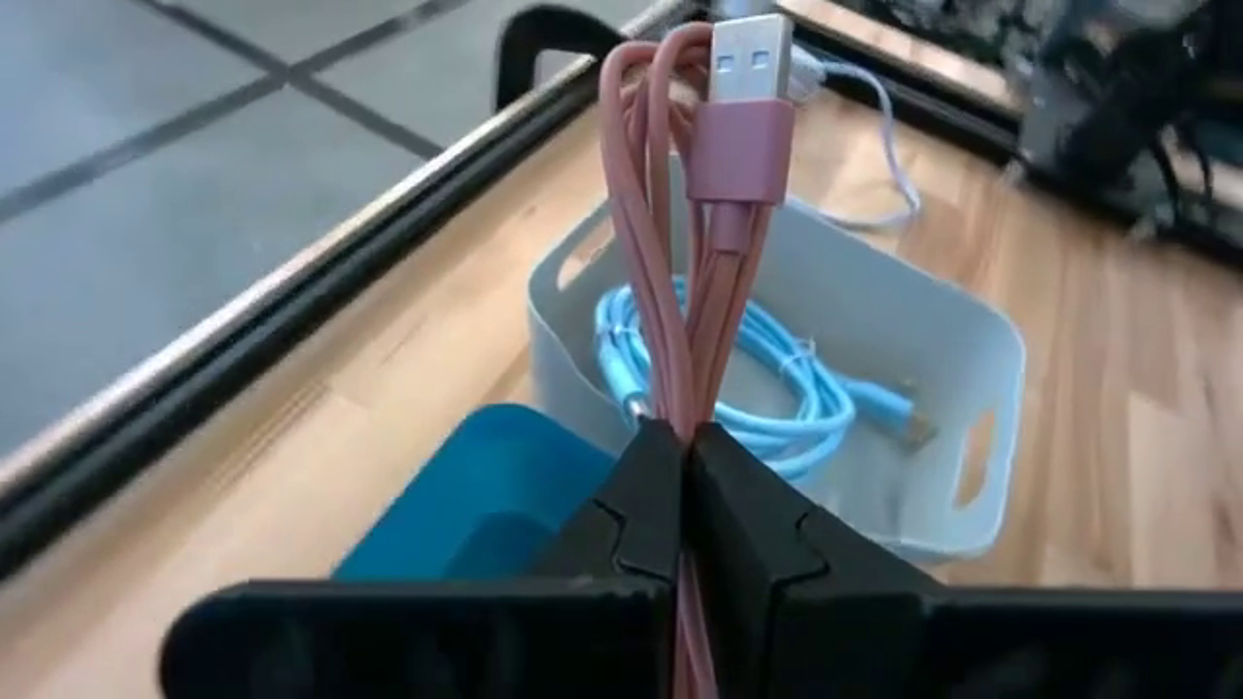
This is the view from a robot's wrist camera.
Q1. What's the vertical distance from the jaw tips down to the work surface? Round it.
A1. 18 cm

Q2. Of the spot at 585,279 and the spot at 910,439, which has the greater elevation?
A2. The spot at 585,279

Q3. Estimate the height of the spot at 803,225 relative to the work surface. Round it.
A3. 8 cm

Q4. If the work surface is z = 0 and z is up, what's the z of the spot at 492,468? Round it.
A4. 4 cm

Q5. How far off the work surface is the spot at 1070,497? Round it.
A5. 0 cm

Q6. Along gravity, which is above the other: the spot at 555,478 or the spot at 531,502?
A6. The spot at 555,478

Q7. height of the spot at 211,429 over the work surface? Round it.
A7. 0 cm

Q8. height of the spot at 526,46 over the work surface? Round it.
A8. 2 cm

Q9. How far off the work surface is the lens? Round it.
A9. 27 cm

